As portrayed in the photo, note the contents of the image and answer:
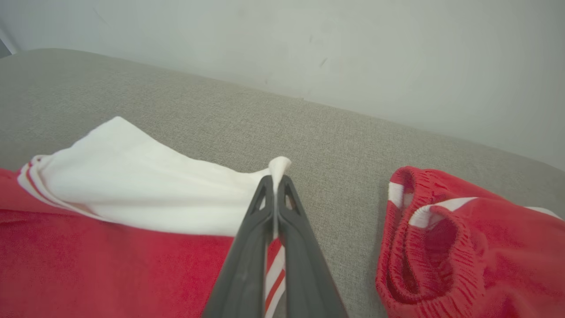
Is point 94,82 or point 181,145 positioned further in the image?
point 94,82

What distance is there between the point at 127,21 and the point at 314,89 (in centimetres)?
47.7

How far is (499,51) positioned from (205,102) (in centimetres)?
46.2

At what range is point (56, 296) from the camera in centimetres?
12.9

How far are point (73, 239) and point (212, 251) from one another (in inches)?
4.02

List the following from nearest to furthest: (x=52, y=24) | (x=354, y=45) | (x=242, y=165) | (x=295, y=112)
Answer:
(x=242, y=165)
(x=295, y=112)
(x=354, y=45)
(x=52, y=24)

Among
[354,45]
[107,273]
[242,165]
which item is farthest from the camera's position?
[354,45]

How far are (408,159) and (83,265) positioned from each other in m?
0.306

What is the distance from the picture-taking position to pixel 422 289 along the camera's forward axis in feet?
0.401

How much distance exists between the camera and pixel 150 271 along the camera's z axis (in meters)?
0.144

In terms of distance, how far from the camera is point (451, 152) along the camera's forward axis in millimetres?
267

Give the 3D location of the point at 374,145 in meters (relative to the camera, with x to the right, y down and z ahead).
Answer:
(0.112, -0.015, 0.256)

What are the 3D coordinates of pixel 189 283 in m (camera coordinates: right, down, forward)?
(-0.060, 0.083, 0.141)

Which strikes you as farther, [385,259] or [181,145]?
[181,145]

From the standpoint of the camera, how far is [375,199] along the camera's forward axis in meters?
0.199

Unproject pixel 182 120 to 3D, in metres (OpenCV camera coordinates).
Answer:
(-0.115, -0.045, 0.254)

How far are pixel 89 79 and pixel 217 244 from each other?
338 millimetres

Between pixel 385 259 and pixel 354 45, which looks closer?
pixel 385 259

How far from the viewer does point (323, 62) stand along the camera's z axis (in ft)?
1.409

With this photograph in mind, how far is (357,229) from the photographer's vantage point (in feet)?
0.586

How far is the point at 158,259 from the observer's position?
14.9 centimetres

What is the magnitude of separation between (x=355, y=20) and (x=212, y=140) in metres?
0.323

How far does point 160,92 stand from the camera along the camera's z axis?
0.296 m
